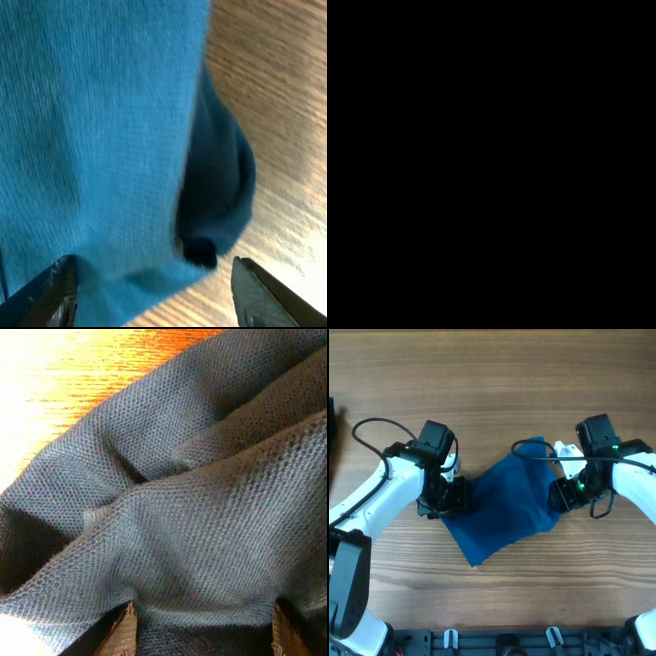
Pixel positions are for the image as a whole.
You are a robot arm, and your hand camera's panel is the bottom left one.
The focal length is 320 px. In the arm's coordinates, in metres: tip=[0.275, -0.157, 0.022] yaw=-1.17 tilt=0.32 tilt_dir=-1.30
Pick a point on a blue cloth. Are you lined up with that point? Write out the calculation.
Blue cloth: pixel (284, 494)
Where the gripper would land: (204, 614)
Gap right in the image ≈ 0.018 m
Gap up in the image ≈ 0.041 m
Image right, in the arm's axes = (cos(yaw), sin(yaw)) = (cos(-1.17), sin(-1.17)) = (0.390, -0.921)
Image up, in the arm's axes = (-sin(yaw), cos(yaw)) = (0.921, 0.390)
Move = gap right · image right + gap up · image up = 0.018 · (0.390, -0.921) + 0.041 · (0.921, 0.390) = (0.045, -0.001) m
Goal = tip + move = (0.275, -0.157) + (0.045, -0.001) = (0.320, -0.158) m
Distance to move = √(0.045² + (-0.001)²) = 0.045 m
Lined up (within 0.02 m)? 0.045 ≥ 0.02, so no
